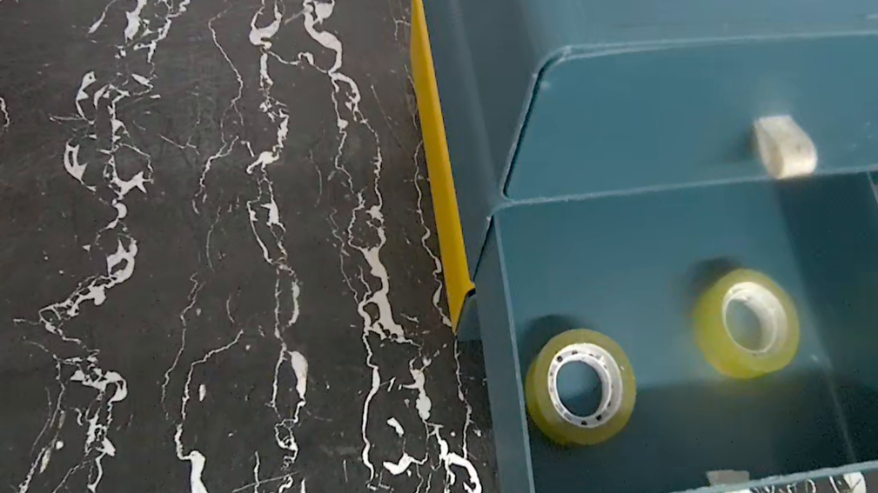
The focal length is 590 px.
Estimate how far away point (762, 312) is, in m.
0.296
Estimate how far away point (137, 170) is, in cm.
37.1
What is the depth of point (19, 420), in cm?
31.2
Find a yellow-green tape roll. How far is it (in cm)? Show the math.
Pixel: (587, 348)
Edge pixels: (580, 329), (580, 444)
Span in the image = 444 - 329 = 115 px
Physical span ≈ 5.0 cm
Depth = focal length · physical span / span in the image = 590 · 5.0 / 115 = 25.7 cm
